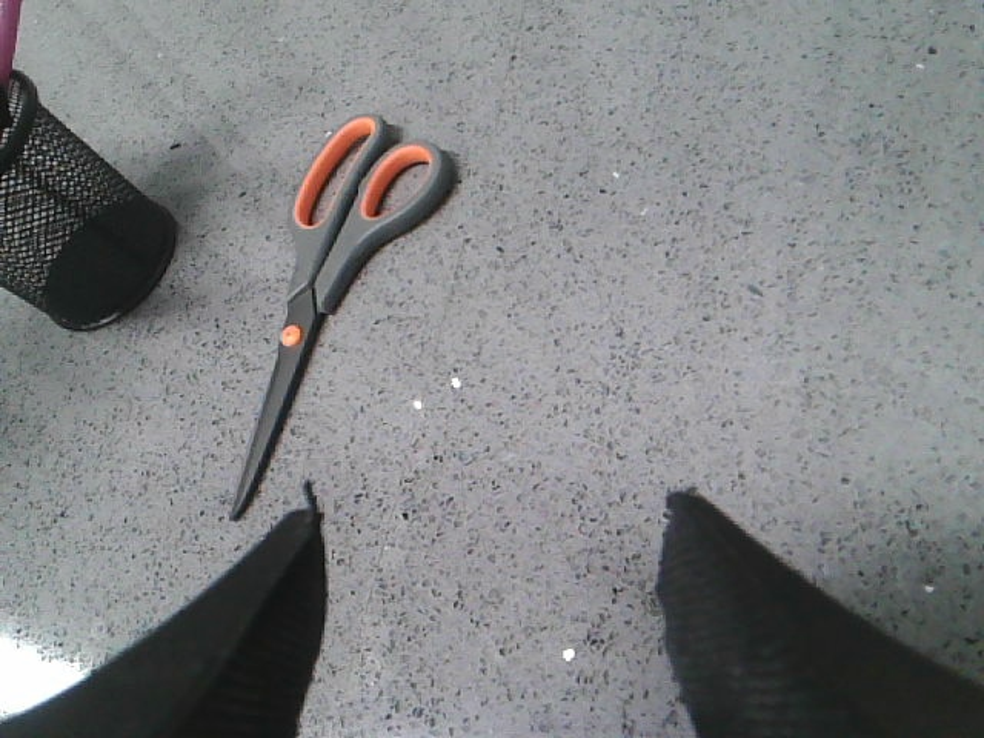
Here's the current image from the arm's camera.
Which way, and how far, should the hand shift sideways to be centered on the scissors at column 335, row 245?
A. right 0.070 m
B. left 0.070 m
B
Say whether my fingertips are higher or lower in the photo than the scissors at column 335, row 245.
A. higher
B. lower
B
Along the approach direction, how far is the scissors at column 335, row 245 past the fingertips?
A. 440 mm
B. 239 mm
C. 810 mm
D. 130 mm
B
